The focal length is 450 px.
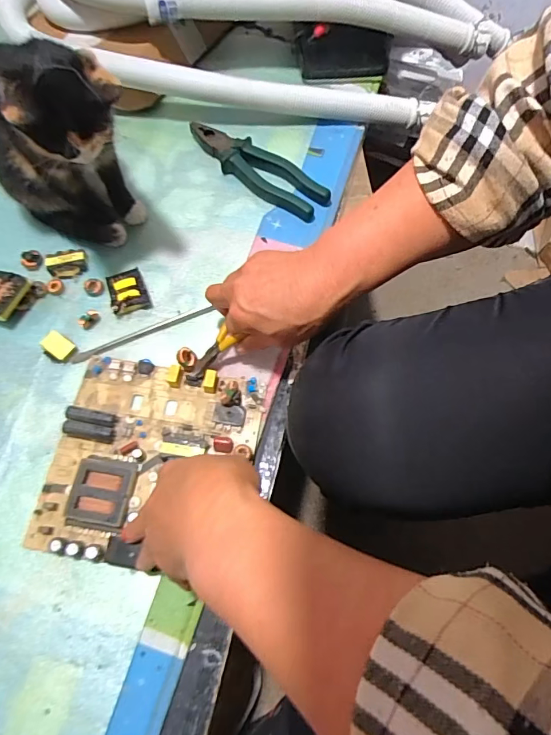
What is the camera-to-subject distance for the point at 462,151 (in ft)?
0.960

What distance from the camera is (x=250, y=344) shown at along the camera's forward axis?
16.54 inches

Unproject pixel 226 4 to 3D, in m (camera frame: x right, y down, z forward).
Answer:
(-0.058, -0.435, 0.541)

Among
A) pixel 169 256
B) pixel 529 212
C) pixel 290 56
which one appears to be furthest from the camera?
pixel 290 56

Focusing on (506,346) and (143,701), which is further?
(143,701)

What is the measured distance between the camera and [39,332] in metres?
0.473

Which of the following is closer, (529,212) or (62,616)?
(529,212)

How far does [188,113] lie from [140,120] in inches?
2.51

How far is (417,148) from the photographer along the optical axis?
0.321 meters

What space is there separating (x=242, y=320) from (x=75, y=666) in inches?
12.00

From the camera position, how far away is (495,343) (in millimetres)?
268

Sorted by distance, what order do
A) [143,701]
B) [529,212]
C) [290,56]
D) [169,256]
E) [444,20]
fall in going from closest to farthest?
1. [529,212]
2. [143,701]
3. [169,256]
4. [444,20]
5. [290,56]

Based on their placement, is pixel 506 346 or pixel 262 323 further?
pixel 262 323

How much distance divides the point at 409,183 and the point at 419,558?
0.968 ft

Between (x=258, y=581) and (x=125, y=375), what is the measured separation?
29.4cm

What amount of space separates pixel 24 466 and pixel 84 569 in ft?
0.365

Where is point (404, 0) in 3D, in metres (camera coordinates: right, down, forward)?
(0.161, -0.456, 0.557)

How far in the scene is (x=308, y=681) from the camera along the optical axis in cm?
17.5

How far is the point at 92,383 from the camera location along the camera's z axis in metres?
0.446

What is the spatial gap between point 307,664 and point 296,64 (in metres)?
0.701

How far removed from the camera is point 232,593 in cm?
21.0

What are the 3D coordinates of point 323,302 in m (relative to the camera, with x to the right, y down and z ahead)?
(0.038, -0.051, 0.354)

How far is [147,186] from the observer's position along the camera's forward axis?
0.546m
